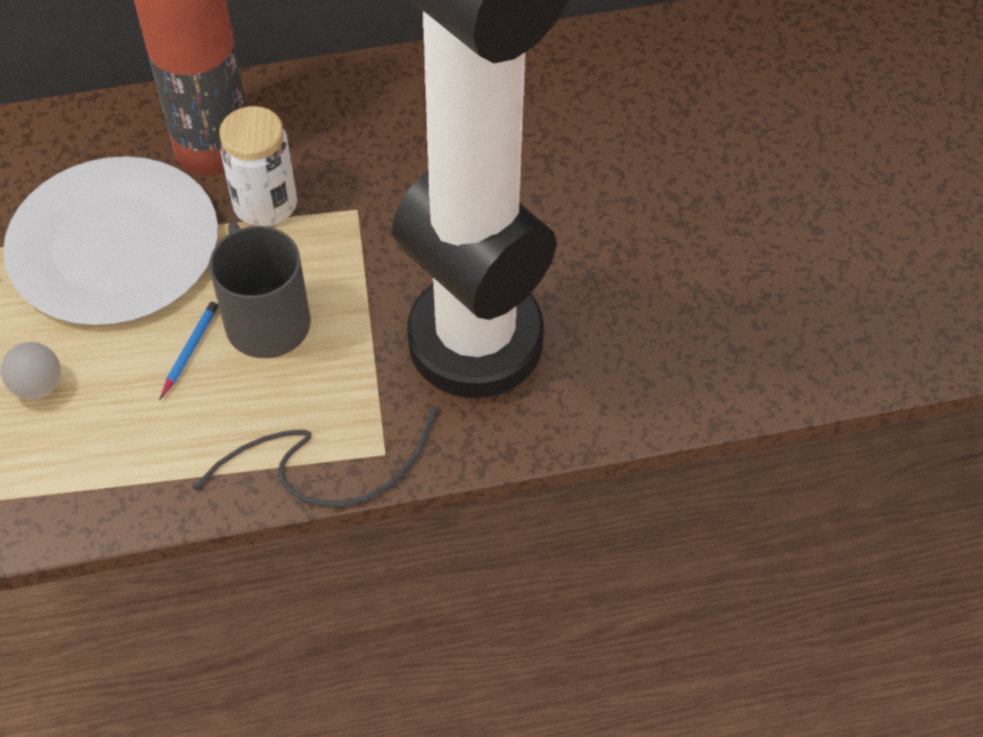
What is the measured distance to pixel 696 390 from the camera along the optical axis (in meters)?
1.525

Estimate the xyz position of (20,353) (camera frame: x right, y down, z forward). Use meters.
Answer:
(-0.454, -0.014, 1.481)

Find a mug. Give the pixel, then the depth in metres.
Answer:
(256, 273), 1.566 metres

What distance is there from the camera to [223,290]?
1.464 meters

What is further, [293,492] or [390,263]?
[390,263]

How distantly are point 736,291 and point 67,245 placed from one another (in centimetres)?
70.3

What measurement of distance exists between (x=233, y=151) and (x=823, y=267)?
619 mm

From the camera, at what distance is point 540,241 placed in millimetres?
1382

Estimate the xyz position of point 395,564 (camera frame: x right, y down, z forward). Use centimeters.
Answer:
(-15.3, 31.5, 246.6)

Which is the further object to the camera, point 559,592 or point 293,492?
point 559,592

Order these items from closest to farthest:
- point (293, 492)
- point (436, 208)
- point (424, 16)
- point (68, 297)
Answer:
point (424, 16) < point (436, 208) < point (293, 492) < point (68, 297)

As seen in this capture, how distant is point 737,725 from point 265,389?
1.120 metres

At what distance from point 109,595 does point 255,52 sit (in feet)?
3.172

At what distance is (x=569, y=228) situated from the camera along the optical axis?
163.7 cm

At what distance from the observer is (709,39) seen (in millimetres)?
1790

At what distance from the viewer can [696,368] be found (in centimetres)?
153.9

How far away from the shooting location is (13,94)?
6.210 ft

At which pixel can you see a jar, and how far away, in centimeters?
(257,166), 155.2 centimeters

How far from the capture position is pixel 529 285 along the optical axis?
1.424 m
